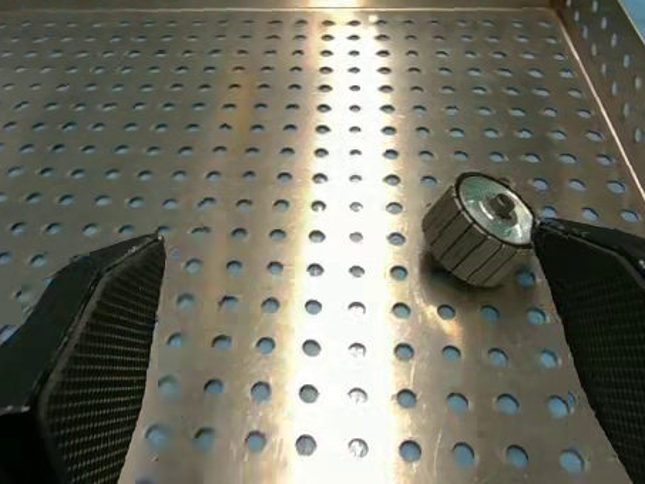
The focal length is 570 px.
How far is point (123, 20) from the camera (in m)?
0.317
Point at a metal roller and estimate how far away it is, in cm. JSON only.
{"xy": [480, 225], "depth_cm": 18.3}
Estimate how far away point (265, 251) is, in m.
0.207
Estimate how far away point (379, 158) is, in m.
0.236
